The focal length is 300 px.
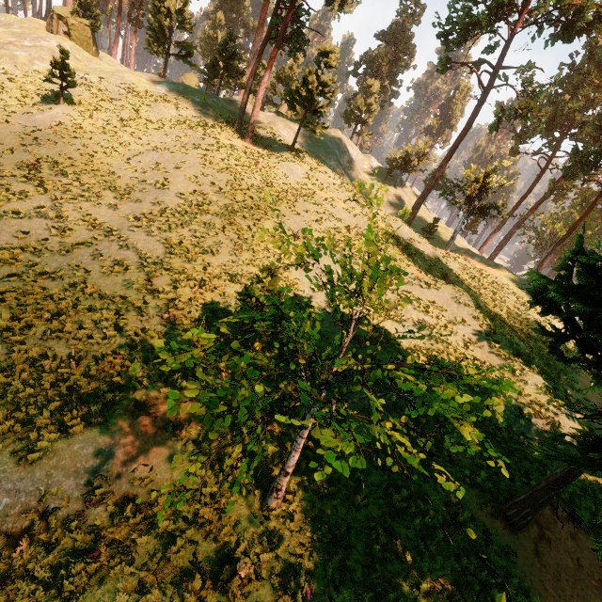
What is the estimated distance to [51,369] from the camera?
361 inches

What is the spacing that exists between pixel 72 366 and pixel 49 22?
45351 mm

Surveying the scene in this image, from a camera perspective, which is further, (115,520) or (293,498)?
(293,498)

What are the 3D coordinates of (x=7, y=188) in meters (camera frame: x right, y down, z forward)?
(-14.87, -5.70, 15.27)

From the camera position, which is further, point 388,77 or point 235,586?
point 388,77

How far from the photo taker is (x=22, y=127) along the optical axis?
20734 mm

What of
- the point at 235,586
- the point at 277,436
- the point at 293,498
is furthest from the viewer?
the point at 277,436

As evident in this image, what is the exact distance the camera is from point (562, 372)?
21.9m

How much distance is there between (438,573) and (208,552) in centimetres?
544

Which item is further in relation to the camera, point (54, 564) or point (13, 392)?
point (13, 392)

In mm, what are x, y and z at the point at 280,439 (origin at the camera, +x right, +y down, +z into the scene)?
(-615, 4220, 9156)

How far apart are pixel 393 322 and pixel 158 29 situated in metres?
40.8

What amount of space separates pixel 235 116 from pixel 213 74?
5417 millimetres

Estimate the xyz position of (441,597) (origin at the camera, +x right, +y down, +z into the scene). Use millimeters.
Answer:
(3186, 6724, 6820)

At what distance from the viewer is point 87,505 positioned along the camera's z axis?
686 centimetres

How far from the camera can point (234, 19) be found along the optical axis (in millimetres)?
65562

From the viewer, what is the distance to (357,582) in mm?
6770

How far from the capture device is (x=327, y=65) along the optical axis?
82.0 feet

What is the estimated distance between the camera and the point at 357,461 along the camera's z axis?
15.6 feet

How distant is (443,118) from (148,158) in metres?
74.2

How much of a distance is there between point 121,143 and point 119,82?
510 inches

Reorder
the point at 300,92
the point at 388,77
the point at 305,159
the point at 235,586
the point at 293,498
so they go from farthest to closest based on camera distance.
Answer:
1. the point at 388,77
2. the point at 305,159
3. the point at 300,92
4. the point at 293,498
5. the point at 235,586

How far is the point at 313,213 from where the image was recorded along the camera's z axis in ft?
67.9
